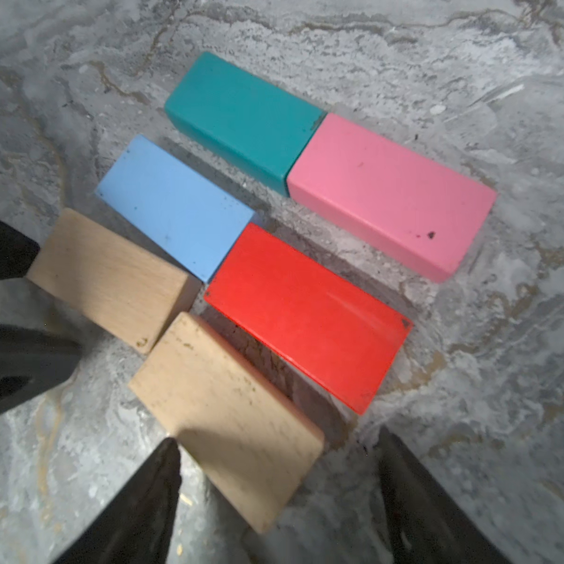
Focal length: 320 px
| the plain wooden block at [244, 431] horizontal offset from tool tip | 0.01 m to the left. |
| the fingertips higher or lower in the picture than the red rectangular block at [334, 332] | Lower. |
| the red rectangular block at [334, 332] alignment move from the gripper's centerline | 0.01 m to the right; 0.03 m up. |
